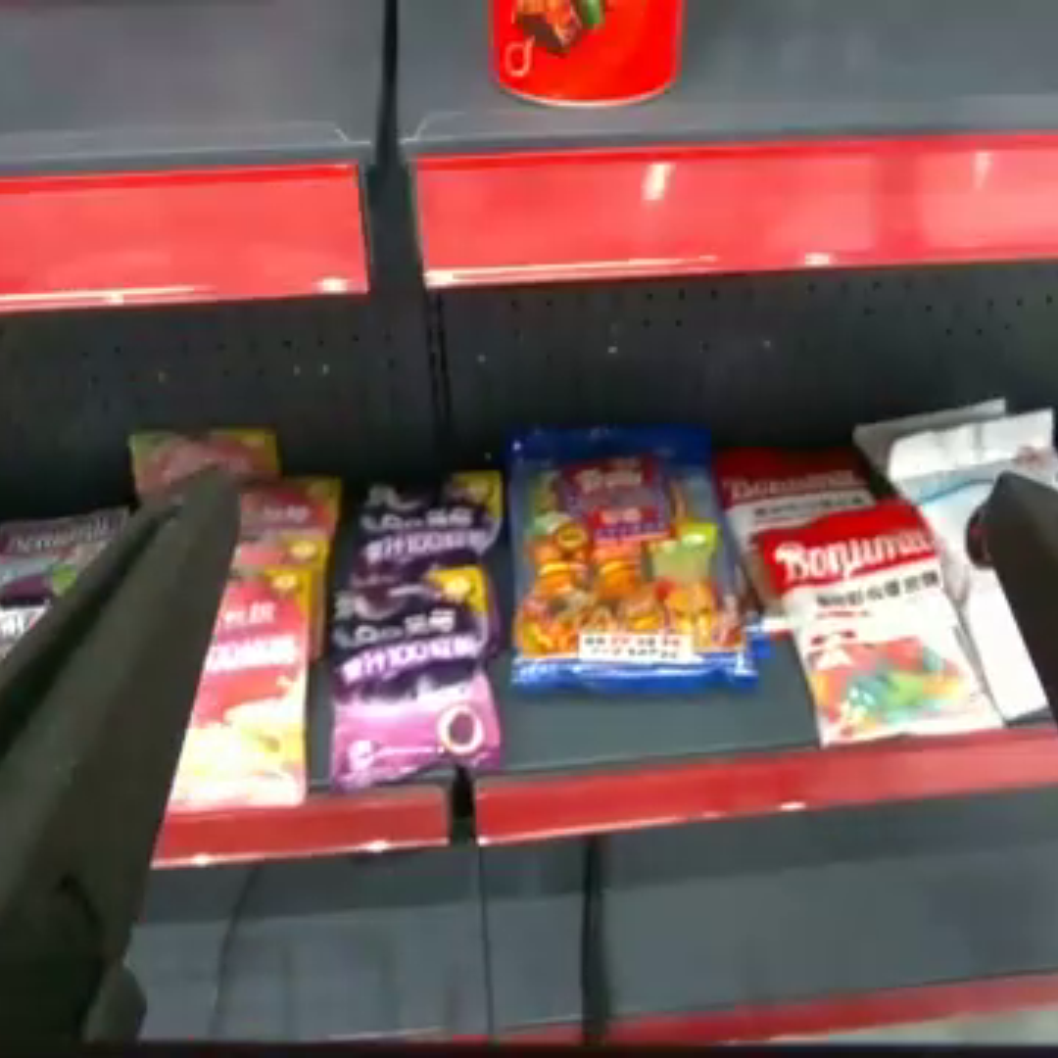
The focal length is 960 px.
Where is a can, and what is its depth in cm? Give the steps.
Pixel: (583, 48)
Endpoints: (492, 52), (677, 52)
Size in pixels = 677 - 492 = 185 px
True size ~ 6.3 cm
Distance from the camera = focal length * true size / size in pixels = 960 * 6.3 / 185 = 32.7 cm
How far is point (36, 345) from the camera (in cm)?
66.6
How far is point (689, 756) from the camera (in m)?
0.607
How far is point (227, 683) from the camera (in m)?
0.617
